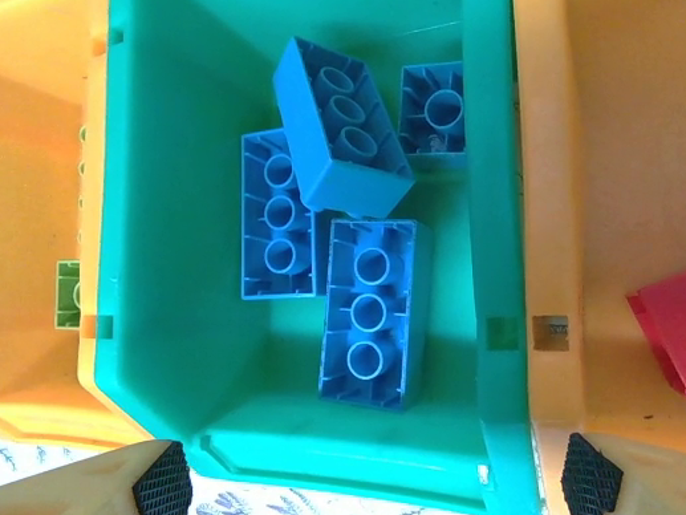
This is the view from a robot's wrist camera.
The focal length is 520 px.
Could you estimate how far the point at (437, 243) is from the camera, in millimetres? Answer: 188
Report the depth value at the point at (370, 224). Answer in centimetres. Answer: 17.9
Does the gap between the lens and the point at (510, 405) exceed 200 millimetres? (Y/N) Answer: N
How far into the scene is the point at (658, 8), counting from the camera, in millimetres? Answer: 162
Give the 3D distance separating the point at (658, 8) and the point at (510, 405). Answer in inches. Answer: 5.6
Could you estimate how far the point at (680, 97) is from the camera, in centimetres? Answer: 15.7
